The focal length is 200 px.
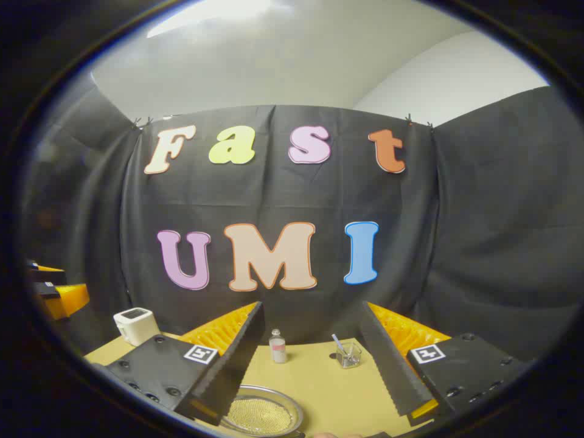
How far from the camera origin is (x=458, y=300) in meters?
0.53

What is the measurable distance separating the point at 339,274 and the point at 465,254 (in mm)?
586

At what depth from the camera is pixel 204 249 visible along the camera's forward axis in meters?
0.75

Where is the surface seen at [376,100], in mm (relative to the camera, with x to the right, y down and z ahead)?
(1045, -1804, 1953)

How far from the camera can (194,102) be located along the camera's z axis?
83.39 inches

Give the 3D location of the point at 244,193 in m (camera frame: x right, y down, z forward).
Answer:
(-0.204, -0.121, 0.810)

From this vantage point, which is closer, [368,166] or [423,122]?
[368,166]

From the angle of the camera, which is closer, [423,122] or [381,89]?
[423,122]

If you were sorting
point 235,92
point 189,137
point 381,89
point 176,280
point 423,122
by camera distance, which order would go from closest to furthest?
point 176,280 < point 189,137 < point 423,122 < point 381,89 < point 235,92

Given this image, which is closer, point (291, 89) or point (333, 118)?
point (333, 118)

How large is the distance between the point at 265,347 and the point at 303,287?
378 millimetres

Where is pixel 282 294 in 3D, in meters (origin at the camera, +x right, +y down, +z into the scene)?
(-0.045, 0.348, 0.749)

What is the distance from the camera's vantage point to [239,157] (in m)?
0.84

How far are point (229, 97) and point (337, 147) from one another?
2.33 metres

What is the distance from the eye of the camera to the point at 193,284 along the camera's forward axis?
2.394 ft

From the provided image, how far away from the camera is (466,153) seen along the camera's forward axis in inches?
25.37

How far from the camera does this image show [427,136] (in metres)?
0.96

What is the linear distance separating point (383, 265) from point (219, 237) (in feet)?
2.41

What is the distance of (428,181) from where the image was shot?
33.66 inches

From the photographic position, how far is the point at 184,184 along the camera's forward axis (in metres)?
0.80

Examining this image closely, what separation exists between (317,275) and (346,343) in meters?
0.41

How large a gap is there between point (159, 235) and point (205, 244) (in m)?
0.25

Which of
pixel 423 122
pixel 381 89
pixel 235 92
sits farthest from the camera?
pixel 235 92
